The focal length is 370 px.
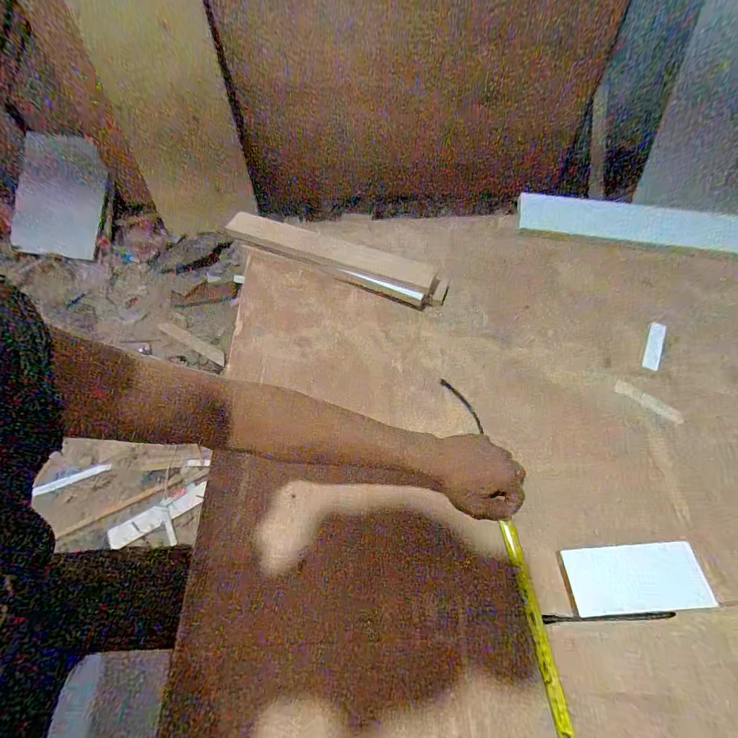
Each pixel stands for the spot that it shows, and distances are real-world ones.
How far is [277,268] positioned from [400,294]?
0.254 m

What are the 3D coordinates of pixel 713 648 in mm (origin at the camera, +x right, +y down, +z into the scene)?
(385, 312, 414)

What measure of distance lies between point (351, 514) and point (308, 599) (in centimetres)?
11.3

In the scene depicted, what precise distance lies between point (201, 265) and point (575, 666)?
1844mm

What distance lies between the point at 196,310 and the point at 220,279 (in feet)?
0.594

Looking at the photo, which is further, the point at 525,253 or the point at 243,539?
the point at 525,253

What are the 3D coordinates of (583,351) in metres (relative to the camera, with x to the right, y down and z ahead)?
(0.355, -0.028, 0.617)

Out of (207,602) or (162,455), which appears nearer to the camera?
(207,602)

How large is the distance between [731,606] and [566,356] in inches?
14.29

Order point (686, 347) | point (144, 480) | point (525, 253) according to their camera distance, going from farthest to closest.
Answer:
point (144, 480) > point (525, 253) > point (686, 347)

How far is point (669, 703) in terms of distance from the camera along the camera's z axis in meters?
0.393

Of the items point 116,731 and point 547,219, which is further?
point 547,219

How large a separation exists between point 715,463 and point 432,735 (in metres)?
0.498

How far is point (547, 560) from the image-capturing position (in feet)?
1.480

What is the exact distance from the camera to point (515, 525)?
1.536ft

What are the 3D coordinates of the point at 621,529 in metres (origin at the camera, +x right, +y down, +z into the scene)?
(0.325, 0.207, 0.479)

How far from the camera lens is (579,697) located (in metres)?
0.396

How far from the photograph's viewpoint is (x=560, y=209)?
78.5 cm

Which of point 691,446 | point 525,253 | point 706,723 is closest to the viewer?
point 706,723

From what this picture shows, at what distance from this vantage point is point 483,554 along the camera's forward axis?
0.459 meters

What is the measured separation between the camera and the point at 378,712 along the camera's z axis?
1.287ft

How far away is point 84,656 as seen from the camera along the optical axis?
419 mm

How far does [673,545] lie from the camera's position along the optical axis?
17.73 inches
